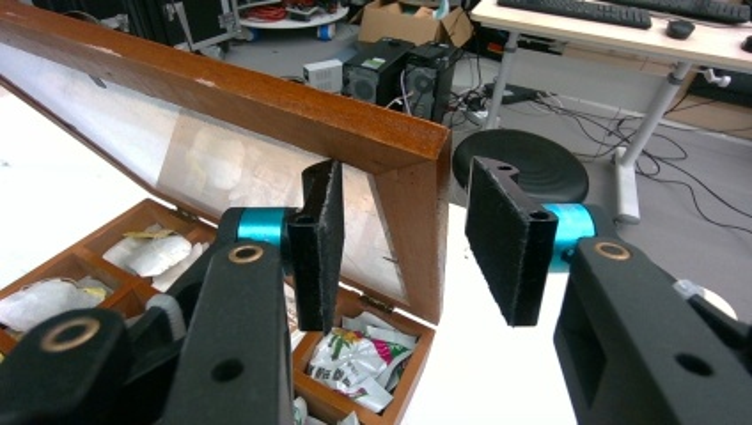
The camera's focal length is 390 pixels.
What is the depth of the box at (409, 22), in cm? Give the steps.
Physical span ~ 69.6 cm
Edge pixels: (363, 20), (473, 26)
Span in the image = sqrt((473 - 363)**2 + (26 - 20)**2) = 110 px
Distance from the camera = focal length * physical span / span in the image = 390 * 69.6 / 110 = 246.8 cm
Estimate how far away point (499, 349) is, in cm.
29.2
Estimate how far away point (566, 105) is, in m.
2.15
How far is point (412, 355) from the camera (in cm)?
22.7
